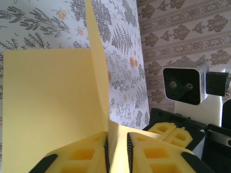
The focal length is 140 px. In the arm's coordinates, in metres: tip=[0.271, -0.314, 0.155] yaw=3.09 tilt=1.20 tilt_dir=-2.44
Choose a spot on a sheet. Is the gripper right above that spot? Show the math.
Sheet: at (47, 101)
Where the gripper would land: (15, 132)
Error right in the picture ≈ 0.023 m
Error up in the picture ≈ 0.036 m
Picture right, in the arm's axes = (cos(yaw), sin(yaw)) = (cos(3.09), sin(3.09)) = (-0.999, 0.052)
Picture up, in the arm's axes = (-sin(yaw), cos(yaw)) = (-0.052, -0.999)
Move = error right × picture right + error up × picture up = 0.023 × (-0.999, 0.052) + 0.036 × (-0.052, -0.999) = (-0.025, -0.035) m
Goal = tip + move = (0.271, -0.314) + (-0.025, -0.035) = (0.246, -0.349) m
Length of the move = √((-0.025)² + (-0.035)²) = 0.043 m
Lined up (within 0.02 m)? 0.043 ≥ 0.02, so no
